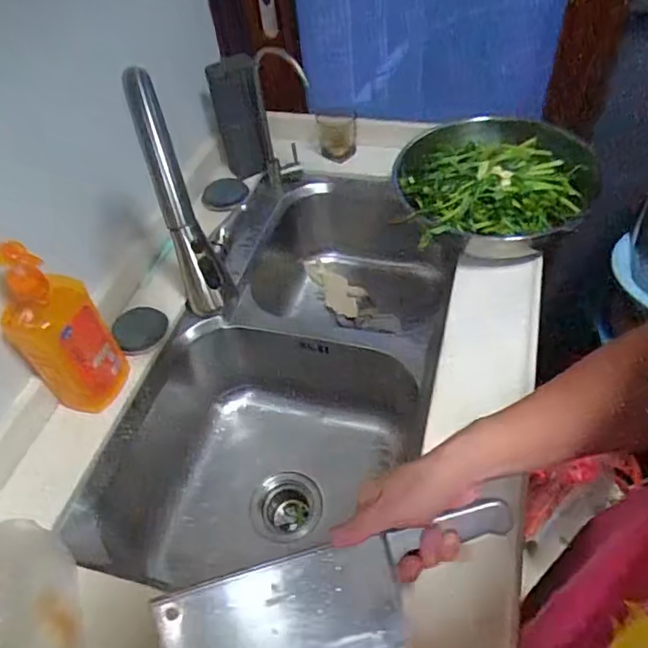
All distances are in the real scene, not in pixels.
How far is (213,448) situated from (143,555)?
20.4cm

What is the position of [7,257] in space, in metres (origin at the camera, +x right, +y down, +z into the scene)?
(-0.337, -0.071, 0.597)

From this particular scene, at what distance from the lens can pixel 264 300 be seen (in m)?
1.191

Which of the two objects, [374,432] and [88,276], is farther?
[88,276]

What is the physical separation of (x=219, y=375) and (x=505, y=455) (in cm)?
56.3

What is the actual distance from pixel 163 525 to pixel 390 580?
18.54 inches

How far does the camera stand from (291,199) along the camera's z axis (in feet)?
3.406

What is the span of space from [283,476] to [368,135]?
637 mm

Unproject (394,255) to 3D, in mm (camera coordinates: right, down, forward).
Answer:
(141, -136, 1119)

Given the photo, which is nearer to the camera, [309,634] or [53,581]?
[309,634]

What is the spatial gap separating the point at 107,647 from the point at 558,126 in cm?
89.4

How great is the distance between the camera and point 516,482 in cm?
48.3

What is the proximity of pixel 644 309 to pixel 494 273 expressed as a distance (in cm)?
26.1

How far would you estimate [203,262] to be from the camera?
0.520 metres

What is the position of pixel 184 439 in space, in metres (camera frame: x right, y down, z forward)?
(-0.231, 0.191, 0.926)

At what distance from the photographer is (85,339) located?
2.278 feet

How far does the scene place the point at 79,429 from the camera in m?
0.717

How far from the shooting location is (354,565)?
1.604ft

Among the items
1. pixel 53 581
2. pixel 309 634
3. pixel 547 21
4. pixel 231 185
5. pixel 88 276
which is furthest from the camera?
pixel 88 276

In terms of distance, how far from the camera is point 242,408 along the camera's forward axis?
3.136 feet

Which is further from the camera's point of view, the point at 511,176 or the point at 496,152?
the point at 496,152

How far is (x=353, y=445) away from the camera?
918 mm

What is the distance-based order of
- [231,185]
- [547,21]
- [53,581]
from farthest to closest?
[231,185] → [547,21] → [53,581]
